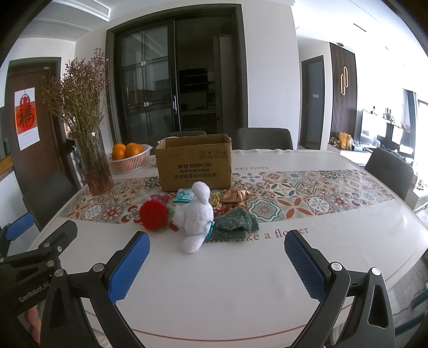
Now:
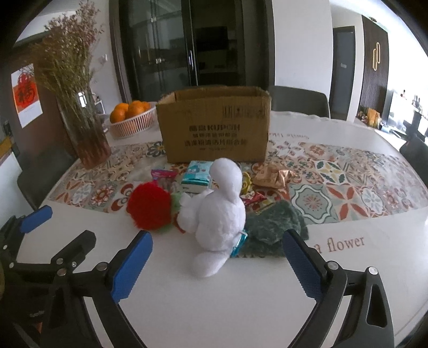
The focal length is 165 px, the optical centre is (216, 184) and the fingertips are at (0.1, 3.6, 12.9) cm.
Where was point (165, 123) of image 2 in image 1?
[161, 162]
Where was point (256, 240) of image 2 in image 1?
[222, 229]
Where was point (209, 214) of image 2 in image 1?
[191, 211]
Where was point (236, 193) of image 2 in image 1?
[206, 199]
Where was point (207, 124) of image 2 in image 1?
[189, 163]
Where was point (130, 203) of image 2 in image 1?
[141, 212]
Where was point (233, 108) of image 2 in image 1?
[206, 152]
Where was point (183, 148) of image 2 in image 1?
[173, 180]
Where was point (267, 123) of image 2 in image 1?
[229, 161]
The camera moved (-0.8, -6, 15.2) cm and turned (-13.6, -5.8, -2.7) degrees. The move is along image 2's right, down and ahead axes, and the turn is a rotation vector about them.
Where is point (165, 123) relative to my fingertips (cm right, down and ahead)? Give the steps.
Match in image 1: (161, 162)
Lens distortion: too large to triangulate
Depth ≈ 31.4 cm
Right of the camera ≈ -10.5 cm
Down from the camera ≈ -12.7 cm
Offset = (right, down, depth) - fingertips = (-10.5, -12.7, 31.4) - (0.1, 3.6, 12.9) = (-10.6, -16.3, 18.5) cm
Is that point where the fingertips would close? no
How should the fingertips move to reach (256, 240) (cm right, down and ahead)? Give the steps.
Match in image 1: (222, 229)
Lens distortion: small
Without the rotation = (222, 229) rotated by (13.6, 5.8, 2.7) degrees = (237, 190)
Disparity in y = 190 - 240 = -50 px
Pixels from centre = 190 - 184 = 6 px
Depth = (focal length · move down - pixels from centre · move ahead) / disparity = (165 · (-6) - 6 · 15.2) / (-50) = (-990 - 91.2) / (-50) = -1081.2 / (-50) = 21.6 cm
Right of the camera ≈ 5.6 cm
Down from the camera ≈ 7.8 cm
Offset = (right, down, depth) - fingertips = (5.6, 7.8, 21.6) - (0.1, 3.6, 12.9) = (5.5, 4.2, 8.7) cm
Is that point where the fingertips would close? no
